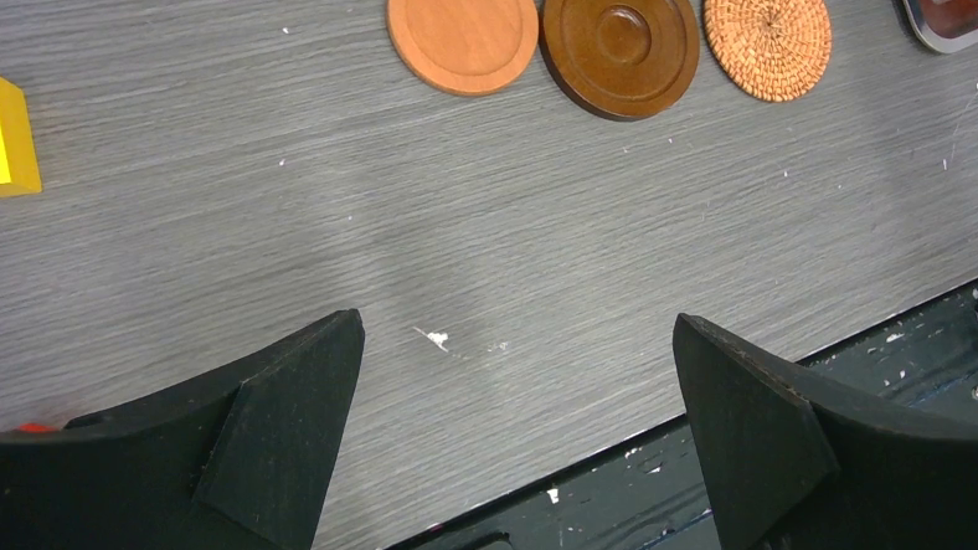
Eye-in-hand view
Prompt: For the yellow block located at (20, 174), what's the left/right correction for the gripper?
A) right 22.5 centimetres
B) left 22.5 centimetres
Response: B)

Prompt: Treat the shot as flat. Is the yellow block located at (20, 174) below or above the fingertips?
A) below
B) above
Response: B)

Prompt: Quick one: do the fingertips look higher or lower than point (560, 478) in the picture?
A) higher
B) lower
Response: A)

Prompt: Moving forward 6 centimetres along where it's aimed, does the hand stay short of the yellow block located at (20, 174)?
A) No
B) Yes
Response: B)

